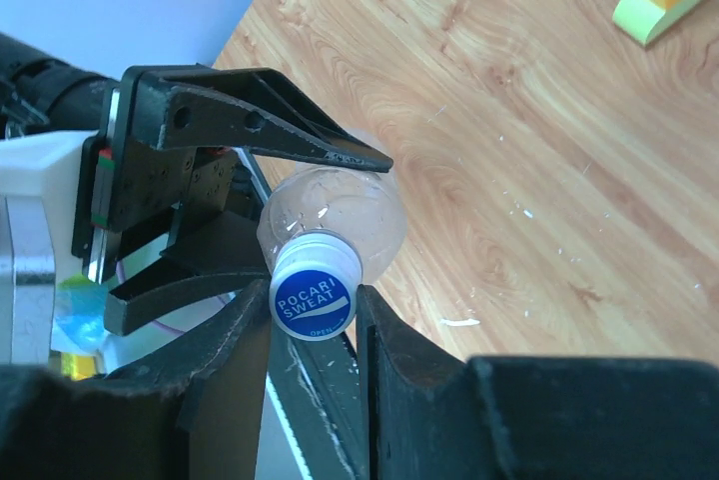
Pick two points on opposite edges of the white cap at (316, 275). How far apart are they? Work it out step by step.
Physical size ≈ 3.7 cm
Opposite edges: (305, 339), (324, 233)
Size in pixels = √((324 − 305)² + (339 − 233)²) = 108 px
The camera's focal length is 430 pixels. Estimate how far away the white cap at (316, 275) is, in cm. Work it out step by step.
Depth = focal length × physical size / size in pixels = 430 × 3.7 / 108 = 14.7 cm
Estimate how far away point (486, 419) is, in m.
0.033
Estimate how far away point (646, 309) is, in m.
0.285
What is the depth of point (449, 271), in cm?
38.1
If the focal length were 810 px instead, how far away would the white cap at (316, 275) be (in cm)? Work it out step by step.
Depth = focal length × physical size / size in pixels = 810 × 3.7 / 108 = 27.8 cm
